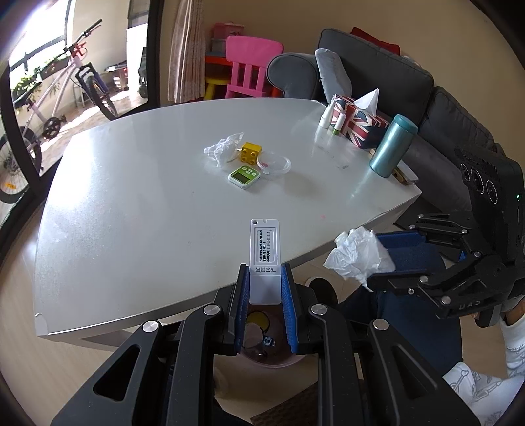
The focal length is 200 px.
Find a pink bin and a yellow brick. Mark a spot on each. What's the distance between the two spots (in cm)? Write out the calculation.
Pink bin: at (262, 356), depth ≈ 52.4 cm
Yellow brick: at (251, 152), depth ≈ 33.9 cm
Gap across the image ≈ 53.4 cm
Depth gap = 52.4 − 33.9 = 18.5 cm
Distance = √(gap across the image² + depth gap²) = √(53.4² + 18.5²) = 56.5 cm
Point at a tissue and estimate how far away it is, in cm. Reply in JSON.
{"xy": [359, 257], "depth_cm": 14.7}
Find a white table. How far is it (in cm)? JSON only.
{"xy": [148, 210], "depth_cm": 26.1}
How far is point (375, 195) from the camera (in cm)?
38.4
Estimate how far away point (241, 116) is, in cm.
47.9
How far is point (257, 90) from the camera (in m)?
1.079
